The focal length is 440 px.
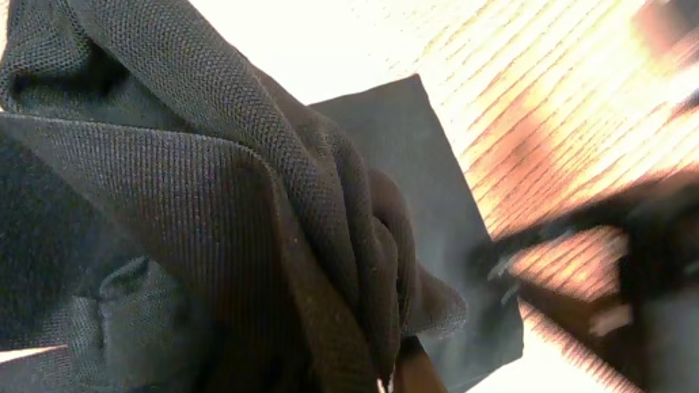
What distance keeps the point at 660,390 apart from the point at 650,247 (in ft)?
0.126

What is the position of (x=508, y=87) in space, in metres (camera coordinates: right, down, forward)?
(0.098, -0.067, 0.264)

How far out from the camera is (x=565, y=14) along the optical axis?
27.3 centimetres

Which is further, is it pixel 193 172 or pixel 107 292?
pixel 107 292

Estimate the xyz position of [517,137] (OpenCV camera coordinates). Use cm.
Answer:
(10.2, -3.6, 26.2)

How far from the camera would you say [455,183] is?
0.836ft

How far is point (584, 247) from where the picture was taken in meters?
0.260

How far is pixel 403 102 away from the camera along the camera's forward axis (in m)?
0.256

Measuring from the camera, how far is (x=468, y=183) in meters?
0.256

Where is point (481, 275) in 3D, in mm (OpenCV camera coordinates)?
(76, 46, 251)

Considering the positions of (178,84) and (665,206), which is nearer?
(178,84)

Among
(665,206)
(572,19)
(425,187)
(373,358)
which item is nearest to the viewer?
(373,358)

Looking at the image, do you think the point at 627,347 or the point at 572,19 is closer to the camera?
the point at 627,347

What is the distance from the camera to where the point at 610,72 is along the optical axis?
0.273 meters

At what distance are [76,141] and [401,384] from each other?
0.228 feet

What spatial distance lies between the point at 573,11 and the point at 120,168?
29.2 cm

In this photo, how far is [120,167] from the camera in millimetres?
80

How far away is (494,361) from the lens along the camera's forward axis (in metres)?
0.249

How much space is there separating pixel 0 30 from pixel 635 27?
37.6cm

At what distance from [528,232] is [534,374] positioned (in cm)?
12.7

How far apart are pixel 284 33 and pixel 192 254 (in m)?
0.197

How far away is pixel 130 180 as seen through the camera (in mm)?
81

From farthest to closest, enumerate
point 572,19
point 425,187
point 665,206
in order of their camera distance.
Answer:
point 572,19 → point 425,187 → point 665,206
